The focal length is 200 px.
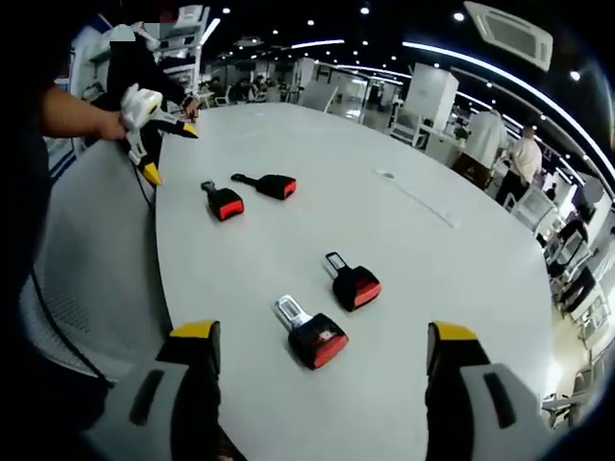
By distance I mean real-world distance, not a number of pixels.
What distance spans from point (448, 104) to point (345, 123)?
444.9 cm

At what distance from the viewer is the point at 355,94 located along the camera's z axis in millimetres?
4697

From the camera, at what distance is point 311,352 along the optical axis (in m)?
0.17

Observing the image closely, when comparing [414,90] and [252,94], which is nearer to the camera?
[414,90]

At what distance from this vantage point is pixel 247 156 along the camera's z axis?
0.53m

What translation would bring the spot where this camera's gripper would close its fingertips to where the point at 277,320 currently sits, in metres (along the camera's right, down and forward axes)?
(-0.046, 0.033, 0.088)

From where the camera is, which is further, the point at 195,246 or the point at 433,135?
the point at 433,135

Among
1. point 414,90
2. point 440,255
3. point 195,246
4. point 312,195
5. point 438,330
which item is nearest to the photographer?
point 438,330

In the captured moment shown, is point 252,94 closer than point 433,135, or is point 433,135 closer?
point 433,135

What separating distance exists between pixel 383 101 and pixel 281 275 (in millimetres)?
6013

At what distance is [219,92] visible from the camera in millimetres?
3744

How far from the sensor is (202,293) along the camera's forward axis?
0.716 ft

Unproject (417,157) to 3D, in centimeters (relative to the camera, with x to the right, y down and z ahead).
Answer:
(50.0, -38.2, 84.1)

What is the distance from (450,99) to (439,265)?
5.37m

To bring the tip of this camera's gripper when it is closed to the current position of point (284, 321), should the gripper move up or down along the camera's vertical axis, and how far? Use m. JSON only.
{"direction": "down", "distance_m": 0.035}

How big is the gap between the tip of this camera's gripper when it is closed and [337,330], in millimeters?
73

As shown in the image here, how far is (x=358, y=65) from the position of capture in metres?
4.62

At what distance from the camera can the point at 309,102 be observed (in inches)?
62.71

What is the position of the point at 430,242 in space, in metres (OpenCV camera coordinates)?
(0.234, 0.013, 0.360)

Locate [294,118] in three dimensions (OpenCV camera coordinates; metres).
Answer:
(-0.112, -0.676, 1.029)

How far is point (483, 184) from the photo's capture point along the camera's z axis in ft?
6.13

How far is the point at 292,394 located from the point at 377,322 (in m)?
0.13

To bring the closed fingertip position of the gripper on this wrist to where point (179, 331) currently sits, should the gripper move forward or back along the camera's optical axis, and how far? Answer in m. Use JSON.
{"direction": "back", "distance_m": 0.056}

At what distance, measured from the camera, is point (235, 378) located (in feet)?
0.51

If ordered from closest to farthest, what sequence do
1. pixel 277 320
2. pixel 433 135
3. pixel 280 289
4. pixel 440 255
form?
pixel 277 320 → pixel 280 289 → pixel 440 255 → pixel 433 135

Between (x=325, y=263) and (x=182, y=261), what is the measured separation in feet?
0.68

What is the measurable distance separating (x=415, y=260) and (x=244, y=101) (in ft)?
18.14
